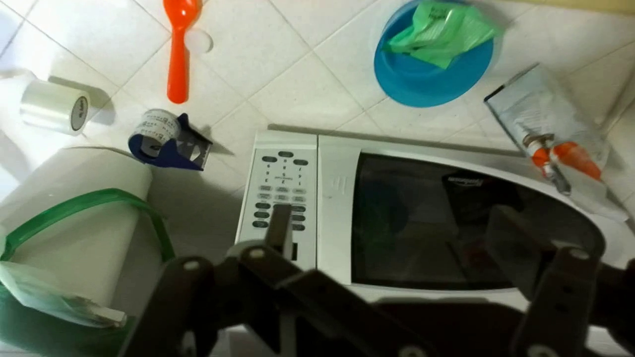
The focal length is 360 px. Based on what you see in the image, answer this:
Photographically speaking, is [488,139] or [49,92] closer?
[49,92]

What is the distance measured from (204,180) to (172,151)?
0.403 ft

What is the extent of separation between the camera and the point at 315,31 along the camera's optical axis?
40.3 centimetres

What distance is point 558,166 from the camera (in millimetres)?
365

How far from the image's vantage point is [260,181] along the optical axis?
0.41 metres

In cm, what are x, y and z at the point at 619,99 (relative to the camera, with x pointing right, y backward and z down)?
(38.7, -47.0, -10.3)

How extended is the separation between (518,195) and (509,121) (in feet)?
0.39

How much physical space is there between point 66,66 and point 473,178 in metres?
0.52

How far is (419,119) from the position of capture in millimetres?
487

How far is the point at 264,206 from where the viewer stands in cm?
38.3

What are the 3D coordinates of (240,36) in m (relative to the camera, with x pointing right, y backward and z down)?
(-0.089, -0.407, -0.160)

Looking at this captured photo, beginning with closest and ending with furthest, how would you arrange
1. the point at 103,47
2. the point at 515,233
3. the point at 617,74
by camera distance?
the point at 515,233 < the point at 103,47 < the point at 617,74

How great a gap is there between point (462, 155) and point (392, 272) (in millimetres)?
201

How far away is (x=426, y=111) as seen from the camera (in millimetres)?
478

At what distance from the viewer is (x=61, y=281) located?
371 millimetres

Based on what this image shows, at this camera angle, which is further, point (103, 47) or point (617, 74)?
point (617, 74)

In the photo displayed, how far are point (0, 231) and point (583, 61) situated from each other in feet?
2.17

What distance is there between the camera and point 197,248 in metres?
0.70

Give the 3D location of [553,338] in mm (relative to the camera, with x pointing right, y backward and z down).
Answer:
(47, -73, 32)

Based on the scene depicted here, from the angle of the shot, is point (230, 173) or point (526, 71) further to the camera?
point (230, 173)

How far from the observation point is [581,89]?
45.8 cm

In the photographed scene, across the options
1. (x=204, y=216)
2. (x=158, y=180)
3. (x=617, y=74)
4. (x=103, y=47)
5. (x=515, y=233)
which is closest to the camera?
(x=515, y=233)

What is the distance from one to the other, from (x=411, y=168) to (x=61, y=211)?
41.2cm
